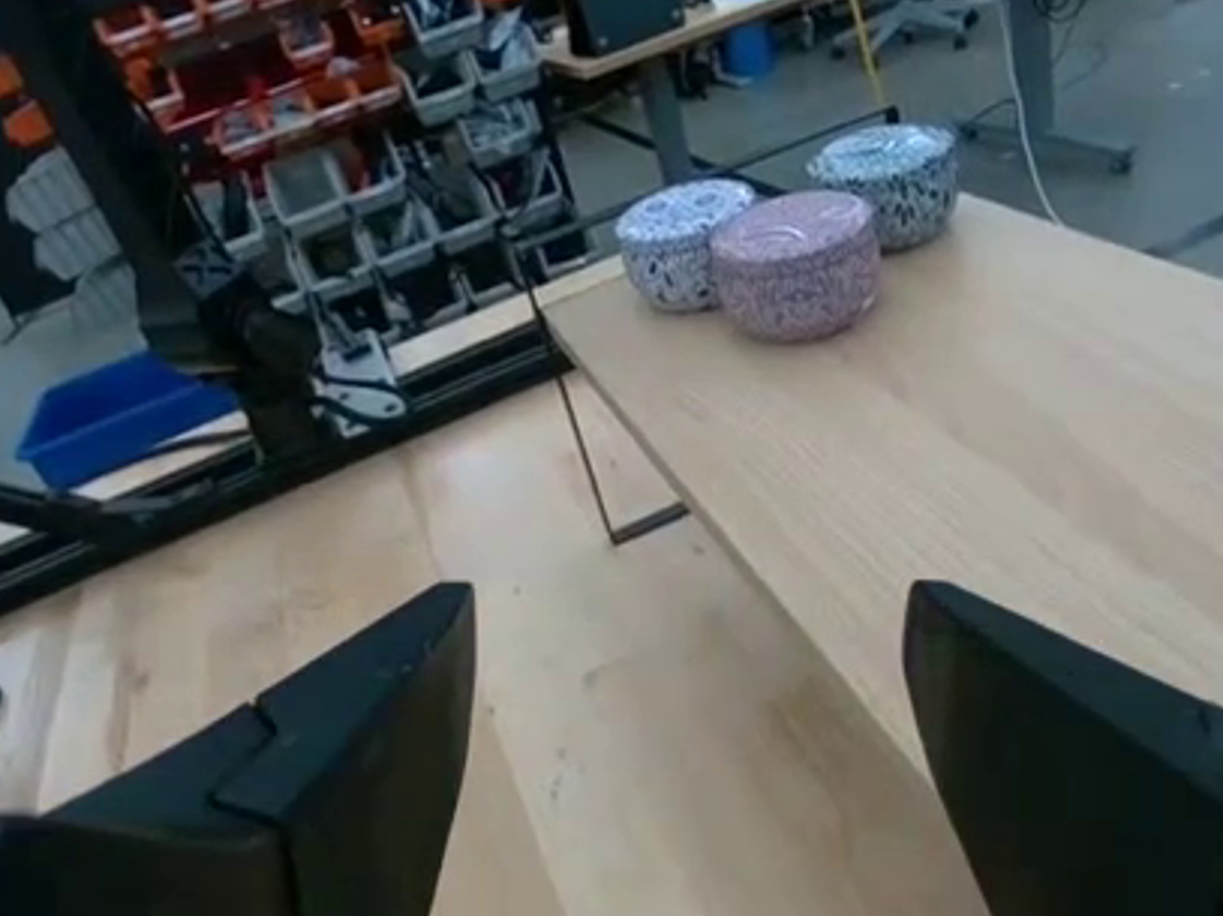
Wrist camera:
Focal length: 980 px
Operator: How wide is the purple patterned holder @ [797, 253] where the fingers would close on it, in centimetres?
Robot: 6.0 centimetres
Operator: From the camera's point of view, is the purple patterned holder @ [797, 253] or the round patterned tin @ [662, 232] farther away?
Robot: The round patterned tin
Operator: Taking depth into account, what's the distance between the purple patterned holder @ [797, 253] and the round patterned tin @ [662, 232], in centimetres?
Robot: 7.5 centimetres
